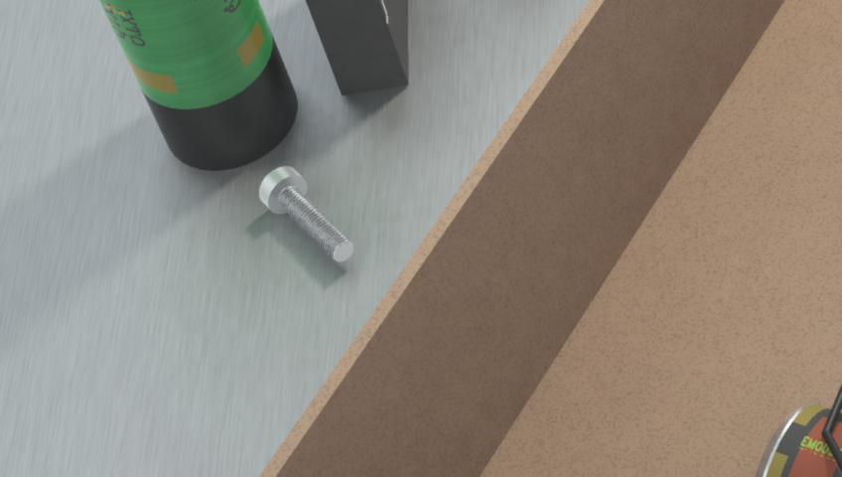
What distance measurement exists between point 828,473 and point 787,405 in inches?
3.32

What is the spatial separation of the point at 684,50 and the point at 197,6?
19.3cm

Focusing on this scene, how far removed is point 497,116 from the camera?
100.1cm

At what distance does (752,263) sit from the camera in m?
0.919

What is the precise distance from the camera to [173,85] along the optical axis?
3.208ft

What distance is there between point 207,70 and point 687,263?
0.211m

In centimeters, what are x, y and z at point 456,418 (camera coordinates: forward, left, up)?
(85.7, -1.3, -6.5)

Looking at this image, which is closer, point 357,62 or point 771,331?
point 771,331

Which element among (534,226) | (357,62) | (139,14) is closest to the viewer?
(534,226)

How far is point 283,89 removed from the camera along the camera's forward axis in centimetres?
101.2

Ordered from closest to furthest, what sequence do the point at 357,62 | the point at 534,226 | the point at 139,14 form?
1. the point at 534,226
2. the point at 139,14
3. the point at 357,62

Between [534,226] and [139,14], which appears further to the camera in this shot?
[139,14]

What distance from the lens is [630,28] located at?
884 millimetres

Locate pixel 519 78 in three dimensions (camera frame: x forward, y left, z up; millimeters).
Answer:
(1012, -42, 68)

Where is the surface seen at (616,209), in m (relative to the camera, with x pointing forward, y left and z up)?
(0.920, -0.075, 0.011)

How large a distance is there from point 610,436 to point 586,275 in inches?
2.62

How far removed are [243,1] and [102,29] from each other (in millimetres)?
143

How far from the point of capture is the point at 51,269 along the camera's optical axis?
3.296 feet

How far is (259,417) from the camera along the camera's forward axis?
931 mm

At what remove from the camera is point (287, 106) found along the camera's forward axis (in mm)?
1018

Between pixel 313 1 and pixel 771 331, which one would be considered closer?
pixel 771 331

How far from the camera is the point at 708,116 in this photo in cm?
96.9

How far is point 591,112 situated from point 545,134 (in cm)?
3.3
